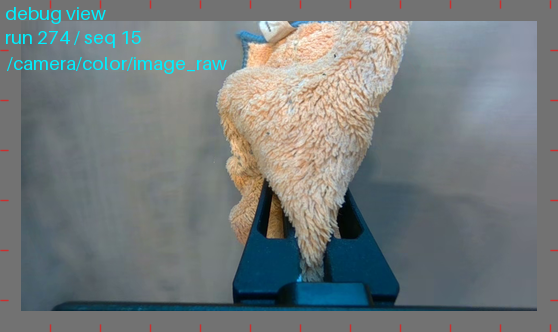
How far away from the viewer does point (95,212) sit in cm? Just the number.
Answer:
22.8
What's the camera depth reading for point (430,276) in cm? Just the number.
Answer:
17.4
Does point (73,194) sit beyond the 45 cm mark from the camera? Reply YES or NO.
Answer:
NO
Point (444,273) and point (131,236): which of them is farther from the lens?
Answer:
point (131,236)
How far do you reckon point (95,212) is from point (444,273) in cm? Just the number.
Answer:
27.7
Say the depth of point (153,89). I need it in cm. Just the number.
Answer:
16.0
